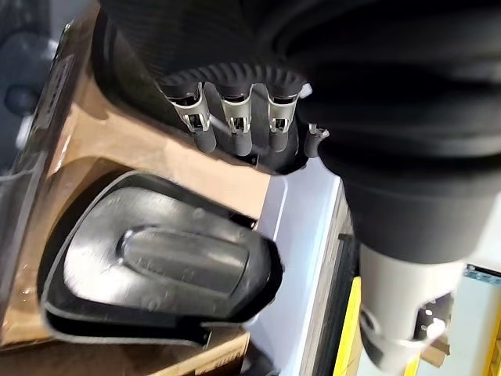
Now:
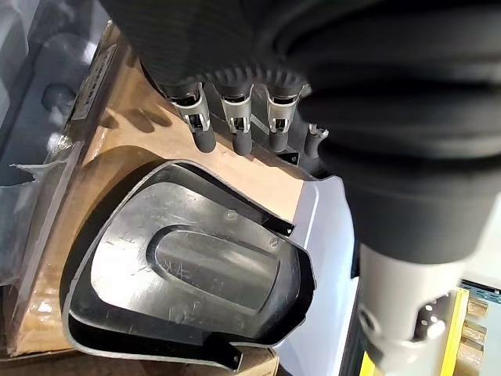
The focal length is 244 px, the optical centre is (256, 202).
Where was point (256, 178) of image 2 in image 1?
[221, 175]
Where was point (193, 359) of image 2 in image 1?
[166, 339]
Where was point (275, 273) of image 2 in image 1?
[244, 261]
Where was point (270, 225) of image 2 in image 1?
[236, 220]
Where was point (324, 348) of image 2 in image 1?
[292, 323]
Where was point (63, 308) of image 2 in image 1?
[40, 303]
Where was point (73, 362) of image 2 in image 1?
[57, 349]
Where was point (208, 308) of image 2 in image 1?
[180, 295]
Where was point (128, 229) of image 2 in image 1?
[97, 232]
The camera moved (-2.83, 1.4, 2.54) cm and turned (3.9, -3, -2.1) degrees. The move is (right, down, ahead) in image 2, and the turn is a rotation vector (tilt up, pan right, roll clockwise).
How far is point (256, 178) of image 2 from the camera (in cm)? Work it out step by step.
Match in image 1: (221, 175)
Lens distortion: small
Without the rotation = (221, 175) rotated by (-3.9, 3, 2.1) degrees = (235, 191)
Shift in x = 235 − 256 = -21 px
Pixels from centre = 235 − 256 = -21 px
Depth = (focal length × move right − pixels from centre × move ahead) ÷ shift = (244 × (-2.83) − (-21) × 2.54) ÷ (-21) = (-690.52 − (-53.34)) ÷ (-21) = -637.18 ÷ (-21) = 30.3 cm
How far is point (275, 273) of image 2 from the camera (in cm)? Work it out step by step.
Match in image 1: (244, 261)
Lens distortion: small
Without the rotation = (244, 261) rotated by (-3.9, 3, 2.1) degrees = (254, 279)
Shift in x = 254 − 275 = -21 px
Pixels from centre = 254 − 256 = -2 px
Depth = (focal length × move right − pixels from centre × move ahead) ÷ shift = (244 × (-2.83) − (-2) × 2.54) ÷ (-21) = (-690.52 − (-5.08)) ÷ (-21) = -685.44 ÷ (-21) = 32.6 cm
